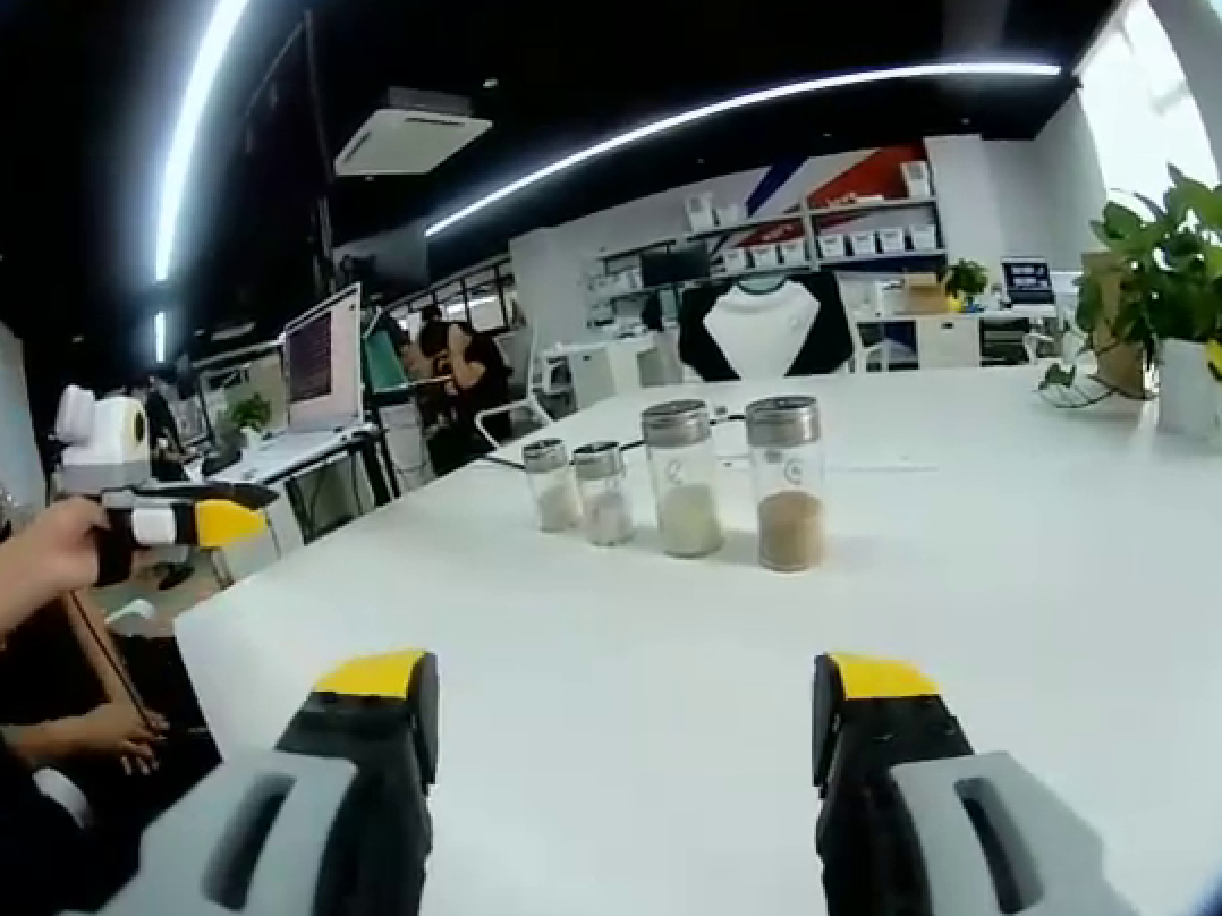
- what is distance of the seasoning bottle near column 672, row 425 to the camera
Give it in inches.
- It's 14.2in away.
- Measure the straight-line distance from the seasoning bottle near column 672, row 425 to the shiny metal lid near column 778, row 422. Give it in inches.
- I get 3.3in.
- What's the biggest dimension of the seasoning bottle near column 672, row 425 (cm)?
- I'd guess 12.9cm.
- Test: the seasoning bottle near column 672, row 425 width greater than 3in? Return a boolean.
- false
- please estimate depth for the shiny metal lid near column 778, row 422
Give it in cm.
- 31.0cm, roughly.
